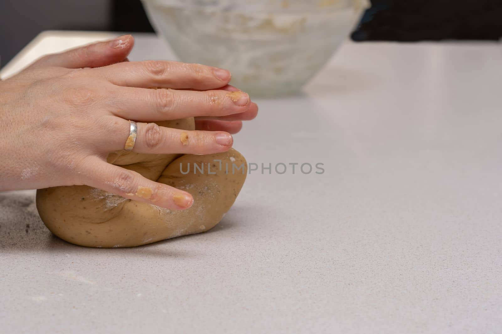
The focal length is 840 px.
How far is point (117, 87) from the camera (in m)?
0.538
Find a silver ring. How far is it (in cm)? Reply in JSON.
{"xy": [131, 136], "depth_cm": 52.5}
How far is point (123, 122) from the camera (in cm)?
52.4
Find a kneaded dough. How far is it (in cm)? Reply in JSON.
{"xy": [140, 217], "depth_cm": 55.0}
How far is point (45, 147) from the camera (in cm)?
51.6
